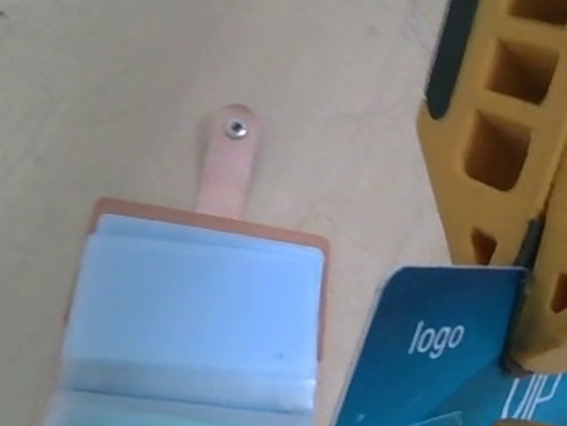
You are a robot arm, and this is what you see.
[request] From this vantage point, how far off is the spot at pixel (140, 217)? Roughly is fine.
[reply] 11 inches
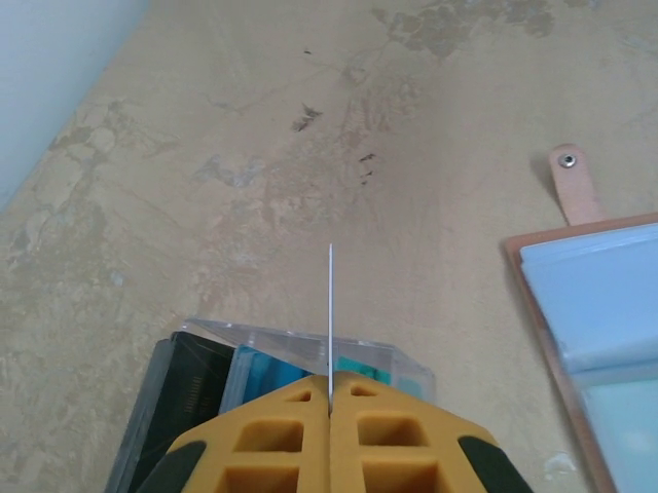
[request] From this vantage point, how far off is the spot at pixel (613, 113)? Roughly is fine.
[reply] 11 inches
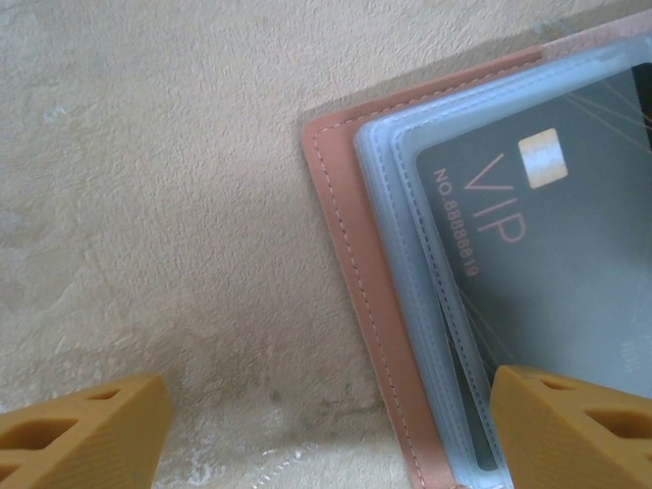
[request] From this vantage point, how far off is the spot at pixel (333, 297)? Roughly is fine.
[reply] 4 inches
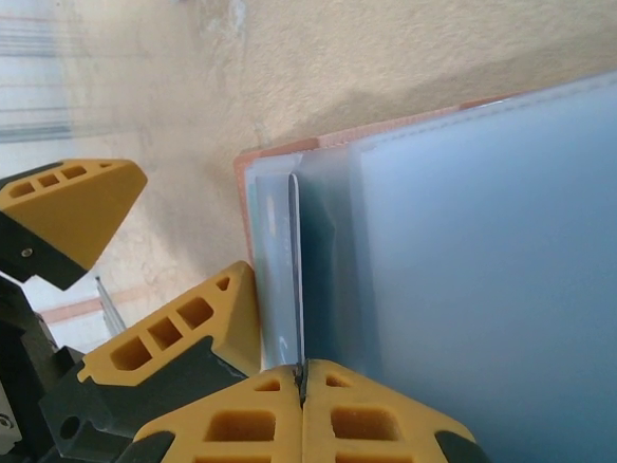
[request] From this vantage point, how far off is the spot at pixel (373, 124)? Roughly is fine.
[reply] 4 inches
